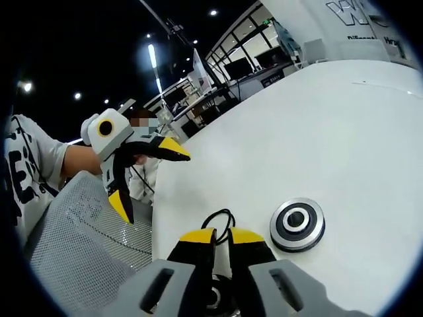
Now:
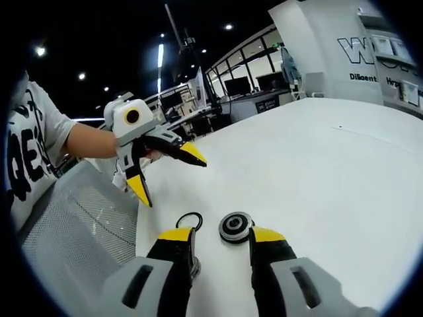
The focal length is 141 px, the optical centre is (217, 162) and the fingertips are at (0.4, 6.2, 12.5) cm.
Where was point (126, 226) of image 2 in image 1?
[140, 235]
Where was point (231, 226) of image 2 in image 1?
[292, 226]
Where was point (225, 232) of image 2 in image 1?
[280, 236]
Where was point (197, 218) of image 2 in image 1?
[227, 216]
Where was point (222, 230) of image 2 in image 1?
[276, 233]
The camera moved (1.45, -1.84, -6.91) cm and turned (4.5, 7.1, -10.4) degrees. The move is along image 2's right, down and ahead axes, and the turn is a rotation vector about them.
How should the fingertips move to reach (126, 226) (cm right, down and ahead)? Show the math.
Match in image 1: (140, 235)
Lens distortion: too large to triangulate
Depth by eye ≈ 23.0 cm
Right of the camera ≈ -19.4 cm
Down from the camera ≈ 13.5 cm
Offset = (right, down, depth) - fingertips = (-19.4, 13.5, 23.0) - (0.4, 6.2, 12.5) = (-19.8, 7.3, 10.5) cm
Between the fingers? no
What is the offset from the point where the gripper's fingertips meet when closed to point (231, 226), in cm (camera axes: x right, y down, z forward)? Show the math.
Match in image 1: (292, 226)
Lens distortion: too large to triangulate
Depth by eye ≈ 15.6 cm
Right of the camera ≈ 1.7 cm
Down from the camera ≈ 7.6 cm
Offset = (right, down, depth) - fingertips = (1.7, 7.6, 15.6) - (0.4, 6.2, 12.5) = (1.3, 1.4, 3.1) cm
Between the fingers? no
